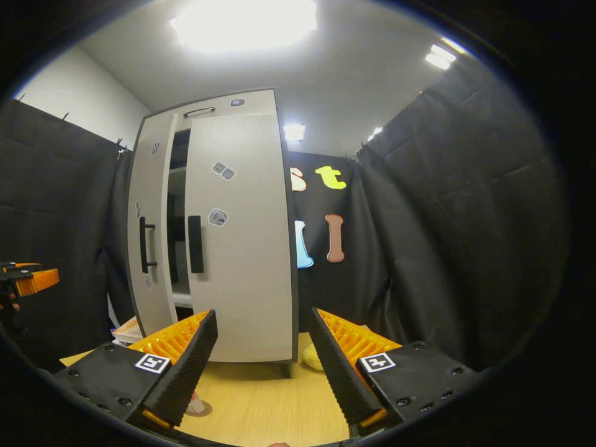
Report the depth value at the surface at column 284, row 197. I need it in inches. Looks like 19.3 inches.
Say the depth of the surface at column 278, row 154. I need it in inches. It's 19.7 inches away.
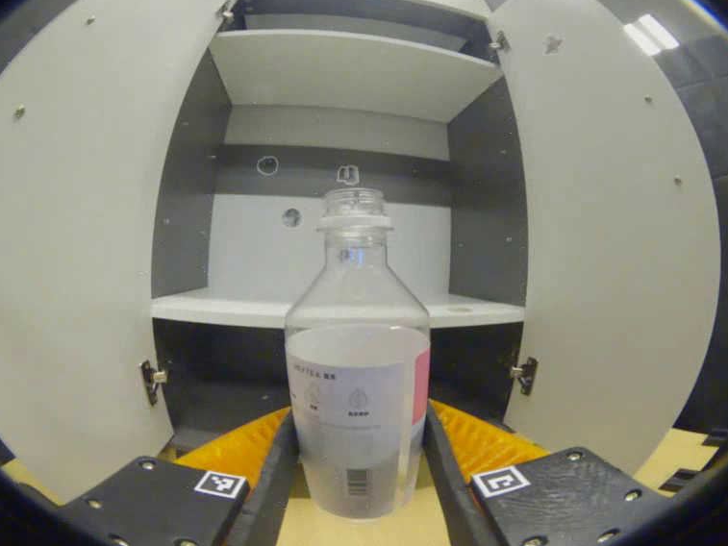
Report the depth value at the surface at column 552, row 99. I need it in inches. Looks like 11.7 inches.
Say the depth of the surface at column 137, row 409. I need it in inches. It's 8.9 inches away.
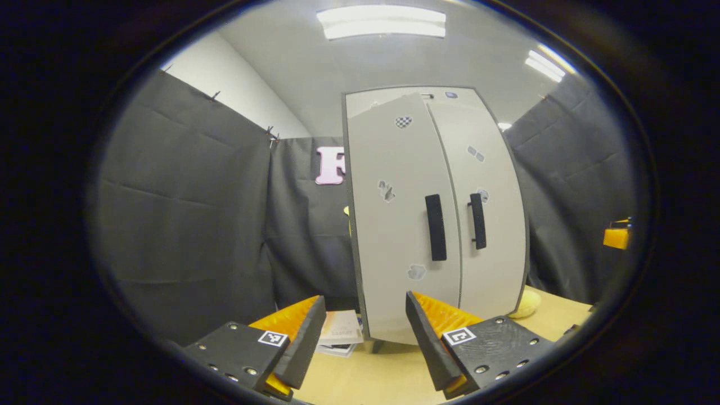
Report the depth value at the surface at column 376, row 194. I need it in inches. Looks like 17.7 inches.
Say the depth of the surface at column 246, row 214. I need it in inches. It's 34.3 inches away.
